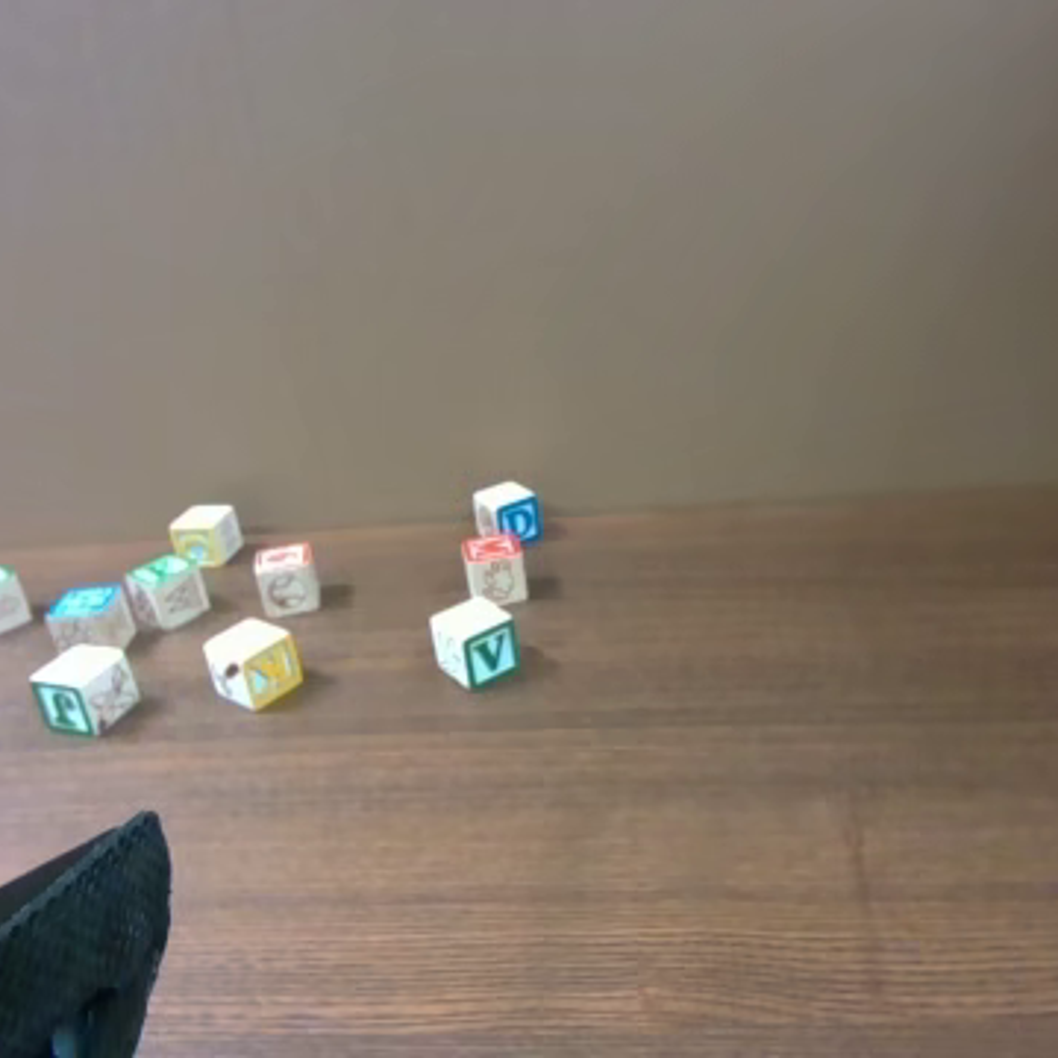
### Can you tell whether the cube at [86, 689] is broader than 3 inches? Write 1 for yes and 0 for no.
0

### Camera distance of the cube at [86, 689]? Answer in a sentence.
Relative to the camera, the cube at [86, 689] sits at a depth of 0.435 meters.

